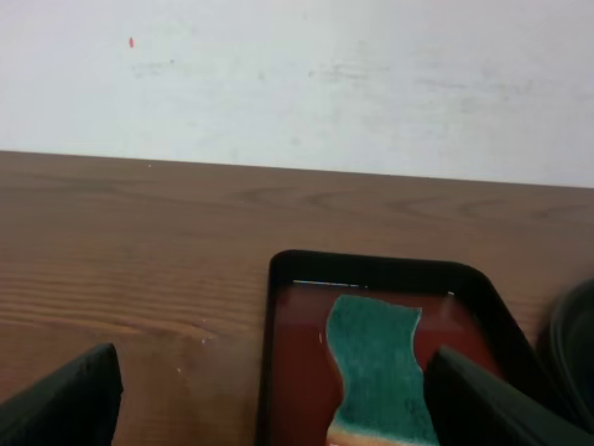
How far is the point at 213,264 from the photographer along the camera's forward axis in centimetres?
39.7

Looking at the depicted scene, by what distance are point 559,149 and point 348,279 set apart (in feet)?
1.54

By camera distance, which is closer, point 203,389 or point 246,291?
point 203,389

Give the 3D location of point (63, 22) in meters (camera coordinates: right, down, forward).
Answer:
(-0.308, -0.264, 0.509)

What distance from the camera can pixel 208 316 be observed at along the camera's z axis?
0.34 metres

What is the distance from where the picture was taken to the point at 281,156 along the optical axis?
24.11 inches

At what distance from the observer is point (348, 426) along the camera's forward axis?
23.1cm

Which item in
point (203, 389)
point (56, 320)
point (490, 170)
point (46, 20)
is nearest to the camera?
point (203, 389)

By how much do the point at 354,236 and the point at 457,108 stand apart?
27.2 centimetres

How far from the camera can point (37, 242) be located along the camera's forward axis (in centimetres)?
40.0

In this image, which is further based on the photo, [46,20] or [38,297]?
[46,20]

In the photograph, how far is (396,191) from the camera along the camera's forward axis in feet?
1.90

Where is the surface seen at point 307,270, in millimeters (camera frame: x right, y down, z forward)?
(9, 43, 366)

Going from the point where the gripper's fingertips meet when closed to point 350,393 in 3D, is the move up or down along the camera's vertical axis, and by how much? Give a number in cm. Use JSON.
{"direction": "down", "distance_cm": 7.2}

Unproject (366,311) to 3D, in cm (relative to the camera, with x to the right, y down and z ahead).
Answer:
(5.3, 6.8, 31.4)

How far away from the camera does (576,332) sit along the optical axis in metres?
0.35

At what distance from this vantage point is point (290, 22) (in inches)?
20.32

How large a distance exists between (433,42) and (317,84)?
16.1 cm

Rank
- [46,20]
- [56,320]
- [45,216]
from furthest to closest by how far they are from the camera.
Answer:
1. [46,20]
2. [45,216]
3. [56,320]

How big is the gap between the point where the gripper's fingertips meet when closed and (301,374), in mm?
207

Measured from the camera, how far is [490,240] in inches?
19.02

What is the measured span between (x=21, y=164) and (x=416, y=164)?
58.8 centimetres

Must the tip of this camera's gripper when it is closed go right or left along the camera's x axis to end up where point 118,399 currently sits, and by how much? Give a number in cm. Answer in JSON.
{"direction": "left", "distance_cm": 3.7}

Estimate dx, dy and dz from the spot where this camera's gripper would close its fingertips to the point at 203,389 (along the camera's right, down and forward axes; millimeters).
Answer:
(-59, 82, 181)

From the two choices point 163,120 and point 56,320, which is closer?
point 56,320

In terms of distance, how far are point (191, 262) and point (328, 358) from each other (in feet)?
0.57

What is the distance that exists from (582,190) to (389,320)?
1.678 ft
